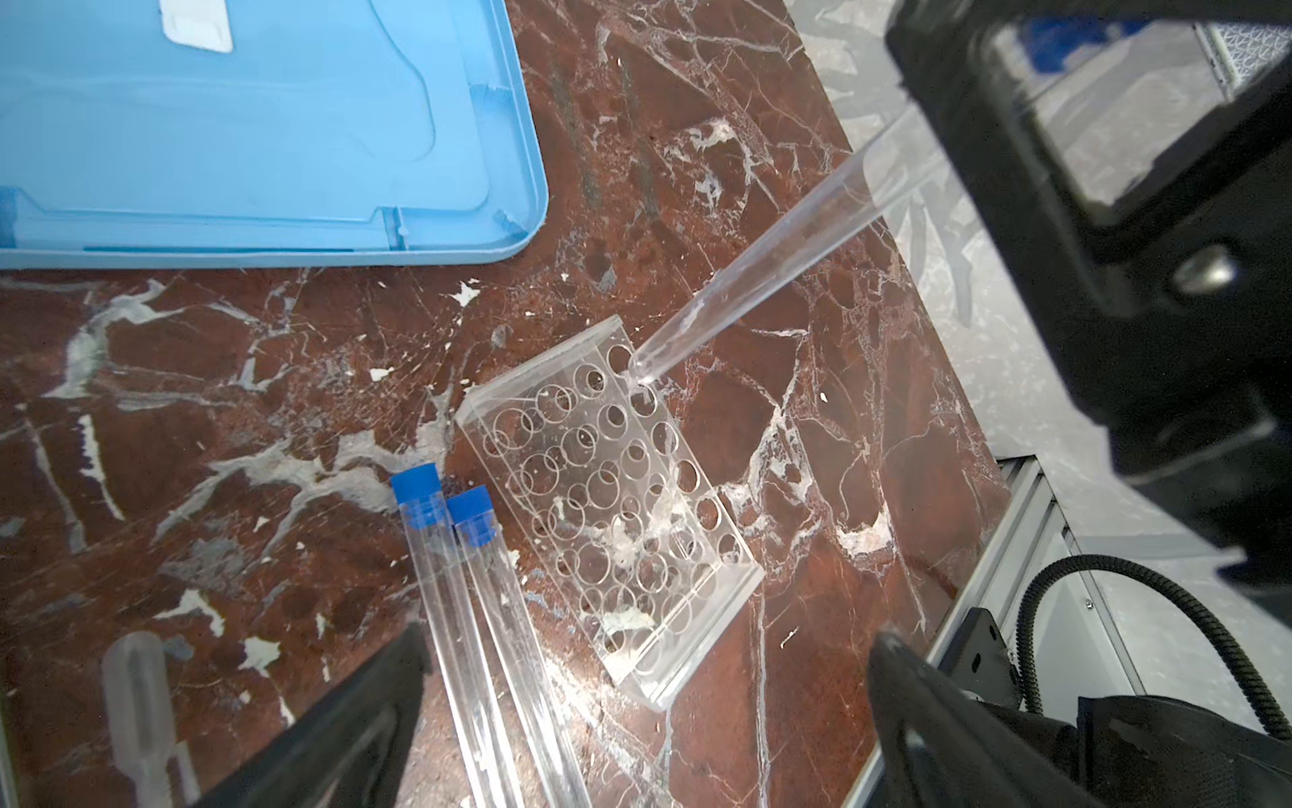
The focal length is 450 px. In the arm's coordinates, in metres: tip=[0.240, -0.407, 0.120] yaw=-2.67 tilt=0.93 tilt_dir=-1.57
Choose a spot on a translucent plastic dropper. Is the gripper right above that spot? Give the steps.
Translucent plastic dropper: pixel (140, 692)
Going straight down, the gripper lands at: (498, 619)
Error right in the picture ~ -0.098 m
Error up in the picture ~ -0.012 m
Picture right, in the arm's axes = (cos(yaw), sin(yaw)) = (cos(-2.67), sin(-2.67)) = (-0.891, -0.454)
Picture up, in the arm's axes = (-sin(yaw), cos(yaw)) = (0.454, -0.891)
Move = error right * picture right + error up * picture up = -0.098 * (-0.891, -0.454) + (-0.012) * (0.454, -0.891) = (0.082, 0.055) m
Goal = tip + move = (0.240, -0.407) + (0.082, 0.055) = (0.322, -0.352) m
Distance to move = sqrt(0.082**2 + 0.055**2) = 0.099 m
Lined up (within 0.02 m)? 0.099 >= 0.02, so no
